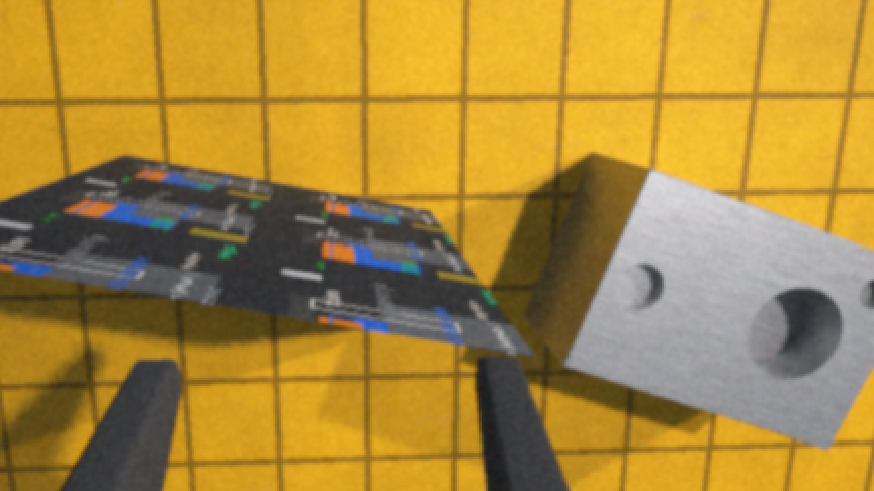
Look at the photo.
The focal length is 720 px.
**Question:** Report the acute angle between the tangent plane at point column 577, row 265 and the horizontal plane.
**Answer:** Approx. 90°.

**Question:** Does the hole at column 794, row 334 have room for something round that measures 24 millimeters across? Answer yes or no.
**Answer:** Yes.

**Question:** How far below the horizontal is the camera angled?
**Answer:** Approx. 75°.

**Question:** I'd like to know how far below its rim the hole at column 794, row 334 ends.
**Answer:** Approx. 24 millimeters.

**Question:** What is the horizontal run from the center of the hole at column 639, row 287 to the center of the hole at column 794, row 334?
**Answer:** Approx. 75 millimeters.

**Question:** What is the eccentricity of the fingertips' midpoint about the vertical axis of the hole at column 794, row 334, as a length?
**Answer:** Approx. 212 millimeters.

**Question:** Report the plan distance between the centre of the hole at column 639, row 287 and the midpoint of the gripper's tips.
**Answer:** Approx. 137 millimeters.

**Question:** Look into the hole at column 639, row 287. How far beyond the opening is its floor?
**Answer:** Approx. 6 millimeters.

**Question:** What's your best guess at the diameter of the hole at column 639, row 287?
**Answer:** Approx. 21 millimeters.

